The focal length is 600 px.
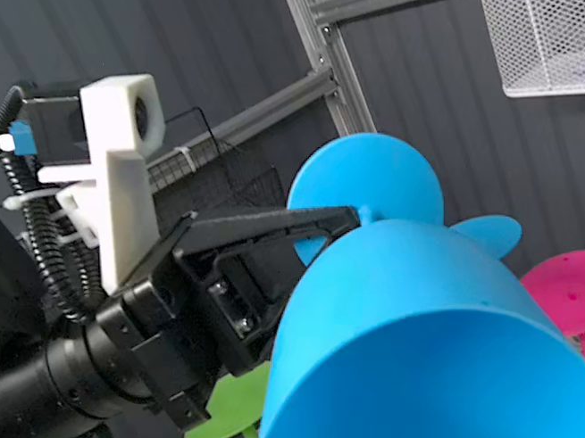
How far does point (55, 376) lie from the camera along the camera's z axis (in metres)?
0.298

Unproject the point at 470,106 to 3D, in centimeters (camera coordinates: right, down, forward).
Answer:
(24.5, -14.5, 79.2)

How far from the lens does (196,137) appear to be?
2.884ft

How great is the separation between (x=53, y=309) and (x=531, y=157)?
617 millimetres

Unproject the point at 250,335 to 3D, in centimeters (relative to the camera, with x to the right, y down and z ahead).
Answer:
(-1.7, 5.0, 28.2)

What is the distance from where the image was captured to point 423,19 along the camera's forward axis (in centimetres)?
78.1

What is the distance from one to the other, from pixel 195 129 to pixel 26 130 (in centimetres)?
60.9

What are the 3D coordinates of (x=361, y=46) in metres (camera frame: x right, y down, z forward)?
(0.109, -0.250, 0.918)

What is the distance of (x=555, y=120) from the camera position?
68.4 centimetres

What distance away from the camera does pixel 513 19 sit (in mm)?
510

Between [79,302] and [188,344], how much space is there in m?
0.054

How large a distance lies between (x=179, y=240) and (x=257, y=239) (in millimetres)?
36

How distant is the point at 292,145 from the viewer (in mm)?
961

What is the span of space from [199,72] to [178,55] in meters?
0.036

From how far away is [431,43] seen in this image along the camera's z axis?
2.600ft

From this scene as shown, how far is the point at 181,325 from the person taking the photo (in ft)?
0.888

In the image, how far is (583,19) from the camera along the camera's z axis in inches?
18.17
